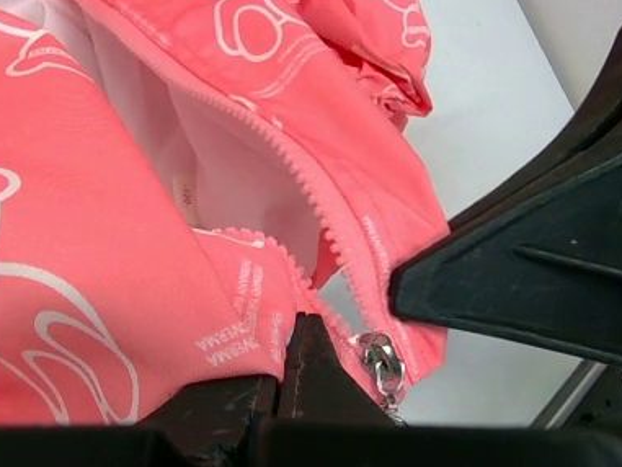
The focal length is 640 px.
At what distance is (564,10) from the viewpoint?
703 millimetres

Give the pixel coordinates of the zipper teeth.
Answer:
(284,151)

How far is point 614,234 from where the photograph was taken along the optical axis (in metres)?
0.17

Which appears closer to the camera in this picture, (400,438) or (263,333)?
(400,438)

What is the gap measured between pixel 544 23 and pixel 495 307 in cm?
64.6

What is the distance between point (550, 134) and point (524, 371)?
0.28 meters

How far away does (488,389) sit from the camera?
45.3 cm

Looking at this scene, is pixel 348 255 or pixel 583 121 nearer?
pixel 348 255

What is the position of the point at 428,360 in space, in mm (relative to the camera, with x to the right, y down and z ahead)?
(31, 33, 166)

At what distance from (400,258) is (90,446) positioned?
0.442ft

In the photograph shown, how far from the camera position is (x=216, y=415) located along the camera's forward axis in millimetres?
85

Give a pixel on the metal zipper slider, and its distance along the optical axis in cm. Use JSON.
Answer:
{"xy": [382, 366], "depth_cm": 15.4}

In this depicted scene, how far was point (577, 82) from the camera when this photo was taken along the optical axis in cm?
71.5

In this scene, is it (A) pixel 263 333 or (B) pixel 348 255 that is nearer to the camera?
(A) pixel 263 333

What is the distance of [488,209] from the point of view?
0.17 m

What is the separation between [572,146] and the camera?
0.18m

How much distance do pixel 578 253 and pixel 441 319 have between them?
4.2 centimetres

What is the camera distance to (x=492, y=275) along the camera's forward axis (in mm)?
165

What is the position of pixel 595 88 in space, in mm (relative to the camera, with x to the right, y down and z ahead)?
(87, -44, 196)
